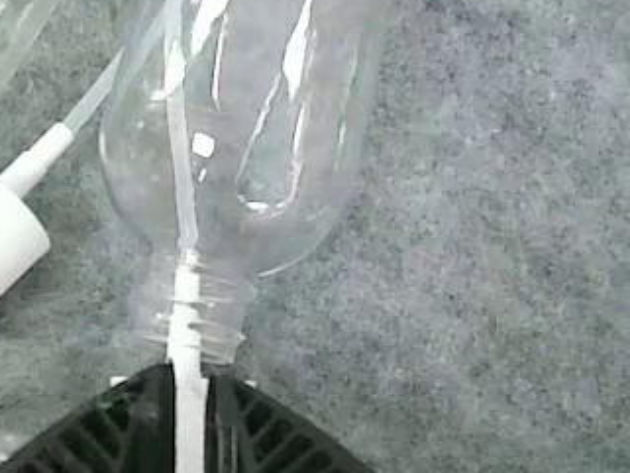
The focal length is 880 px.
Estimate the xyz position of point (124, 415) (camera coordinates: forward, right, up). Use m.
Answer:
(0.120, -0.026, -0.025)

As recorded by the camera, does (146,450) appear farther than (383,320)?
No

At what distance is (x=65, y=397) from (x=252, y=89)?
0.062m

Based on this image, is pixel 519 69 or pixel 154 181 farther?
pixel 519 69

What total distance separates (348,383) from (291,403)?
0.036 ft

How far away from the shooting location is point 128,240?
15.9 cm

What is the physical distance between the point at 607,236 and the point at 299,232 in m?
0.064

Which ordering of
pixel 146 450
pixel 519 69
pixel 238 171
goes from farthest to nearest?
pixel 519 69
pixel 238 171
pixel 146 450

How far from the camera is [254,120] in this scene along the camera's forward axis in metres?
0.154

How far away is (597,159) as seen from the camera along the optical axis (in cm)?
18.3

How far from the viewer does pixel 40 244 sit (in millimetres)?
144

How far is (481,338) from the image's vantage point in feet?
0.550

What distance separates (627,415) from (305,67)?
3.45 inches

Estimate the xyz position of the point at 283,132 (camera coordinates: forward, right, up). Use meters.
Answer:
(0.156, -0.006, 0.018)

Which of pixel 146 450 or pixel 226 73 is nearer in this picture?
pixel 146 450

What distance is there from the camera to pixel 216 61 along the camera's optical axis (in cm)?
15.5

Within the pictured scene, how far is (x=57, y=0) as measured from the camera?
168mm

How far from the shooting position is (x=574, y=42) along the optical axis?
189 mm

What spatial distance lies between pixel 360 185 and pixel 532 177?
3.5 cm

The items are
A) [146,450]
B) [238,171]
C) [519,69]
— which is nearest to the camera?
[146,450]

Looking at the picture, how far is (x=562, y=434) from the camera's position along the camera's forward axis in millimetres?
165

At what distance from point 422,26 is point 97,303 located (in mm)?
87

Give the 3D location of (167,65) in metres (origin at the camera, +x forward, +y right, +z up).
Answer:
(0.156, -0.026, 0.030)
